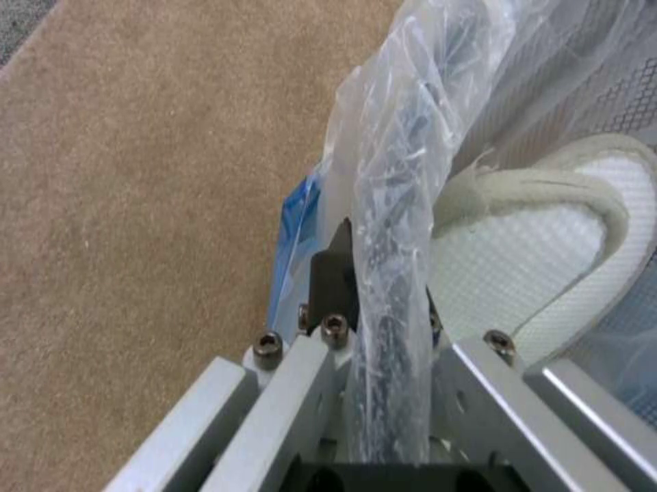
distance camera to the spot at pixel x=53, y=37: 37.8 centimetres
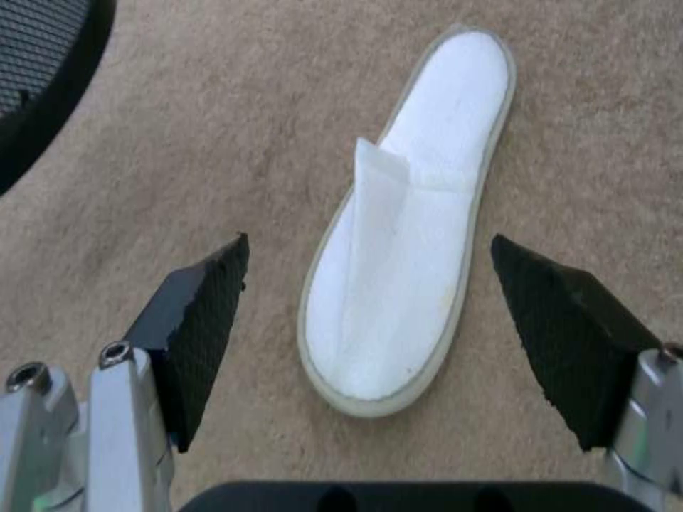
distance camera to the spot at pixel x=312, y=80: 37.4 centimetres
